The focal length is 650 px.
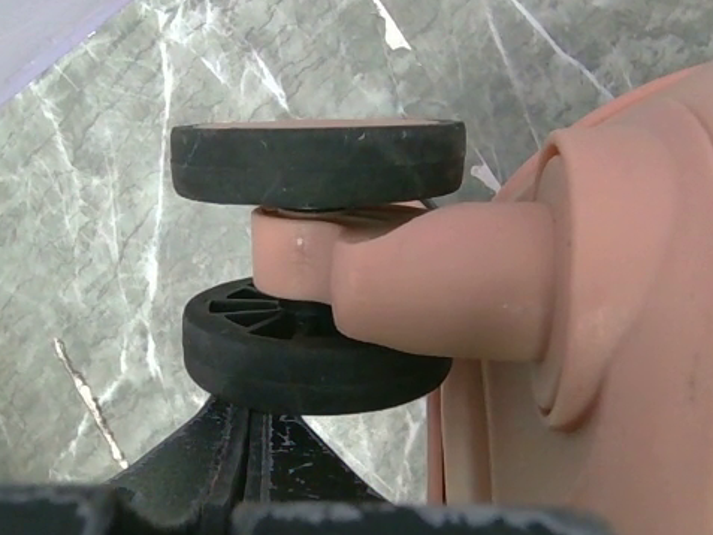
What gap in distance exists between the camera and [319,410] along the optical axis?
0.339 feet

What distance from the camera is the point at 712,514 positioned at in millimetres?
70

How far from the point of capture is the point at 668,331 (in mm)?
76

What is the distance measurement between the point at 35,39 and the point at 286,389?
27.6cm

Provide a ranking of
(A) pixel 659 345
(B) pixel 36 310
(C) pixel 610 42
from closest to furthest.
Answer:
(A) pixel 659 345 → (C) pixel 610 42 → (B) pixel 36 310

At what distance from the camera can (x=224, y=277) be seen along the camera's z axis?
0.31 meters

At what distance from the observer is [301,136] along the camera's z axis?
9.7cm

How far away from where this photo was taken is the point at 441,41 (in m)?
0.29

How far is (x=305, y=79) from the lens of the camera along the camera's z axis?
301mm

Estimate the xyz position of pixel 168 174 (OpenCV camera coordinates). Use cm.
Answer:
(-9.2, -4.5, 30.9)

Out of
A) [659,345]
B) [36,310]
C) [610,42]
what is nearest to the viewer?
[659,345]

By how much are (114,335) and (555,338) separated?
0.27 metres

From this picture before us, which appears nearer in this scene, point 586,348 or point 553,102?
point 586,348

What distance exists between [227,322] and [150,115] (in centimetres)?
22.8

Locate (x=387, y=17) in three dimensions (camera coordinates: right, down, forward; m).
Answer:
(0.013, -0.112, 0.297)

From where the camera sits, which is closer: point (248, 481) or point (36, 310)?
point (248, 481)

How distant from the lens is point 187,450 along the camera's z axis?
0.09 m

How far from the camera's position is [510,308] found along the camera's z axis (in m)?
0.09

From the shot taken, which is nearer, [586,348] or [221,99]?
[586,348]

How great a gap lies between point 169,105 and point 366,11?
4.01 inches

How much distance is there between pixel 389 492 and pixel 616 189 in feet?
0.80

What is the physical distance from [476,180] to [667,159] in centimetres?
21.3

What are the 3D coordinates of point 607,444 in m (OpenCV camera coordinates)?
(0.030, 0.021, 0.080)
